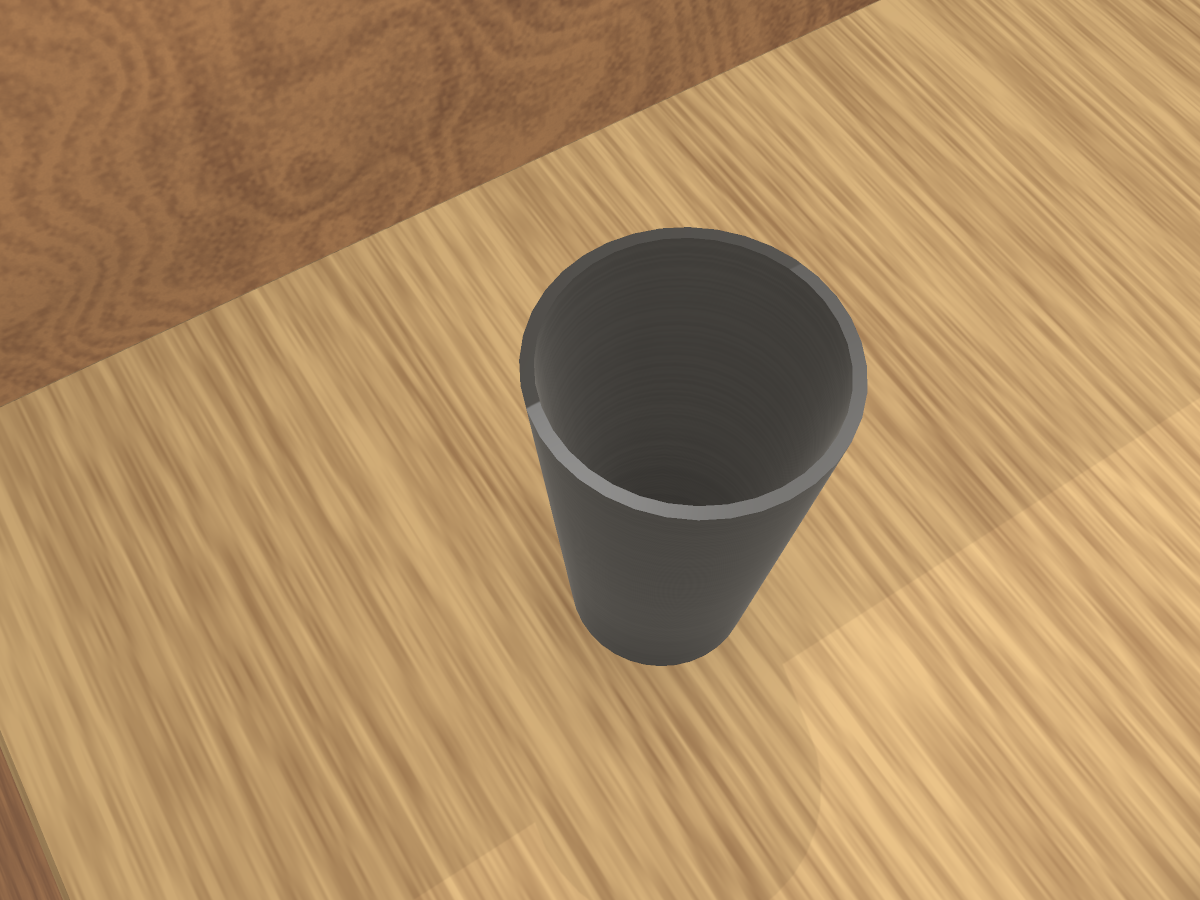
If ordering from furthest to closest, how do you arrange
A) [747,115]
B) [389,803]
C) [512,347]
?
[747,115] > [512,347] > [389,803]

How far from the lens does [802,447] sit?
0.934 feet

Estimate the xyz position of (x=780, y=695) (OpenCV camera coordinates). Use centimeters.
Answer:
(4.9, 6.7, 33.4)

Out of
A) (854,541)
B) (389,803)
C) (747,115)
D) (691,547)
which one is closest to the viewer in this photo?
(691,547)

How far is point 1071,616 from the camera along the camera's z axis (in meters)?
0.347

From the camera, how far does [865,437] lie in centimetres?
37.4

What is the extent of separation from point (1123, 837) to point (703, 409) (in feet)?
0.509

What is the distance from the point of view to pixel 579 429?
11.92 inches

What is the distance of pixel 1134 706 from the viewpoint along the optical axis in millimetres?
334

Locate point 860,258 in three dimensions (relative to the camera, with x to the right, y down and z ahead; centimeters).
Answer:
(8.7, -6.4, 40.8)

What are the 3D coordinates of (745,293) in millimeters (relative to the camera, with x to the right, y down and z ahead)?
(33, -35, 276)

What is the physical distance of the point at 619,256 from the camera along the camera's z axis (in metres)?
0.266

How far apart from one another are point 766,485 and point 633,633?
0.167ft

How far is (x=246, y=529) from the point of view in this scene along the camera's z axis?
1.163 feet

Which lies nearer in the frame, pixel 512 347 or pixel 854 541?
pixel 854 541

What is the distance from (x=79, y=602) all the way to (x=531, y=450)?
135 millimetres

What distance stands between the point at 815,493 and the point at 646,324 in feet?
0.209

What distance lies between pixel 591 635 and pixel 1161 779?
0.156 m

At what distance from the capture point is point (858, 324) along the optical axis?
394 mm

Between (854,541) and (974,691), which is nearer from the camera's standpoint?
(974,691)

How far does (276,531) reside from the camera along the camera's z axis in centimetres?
35.4
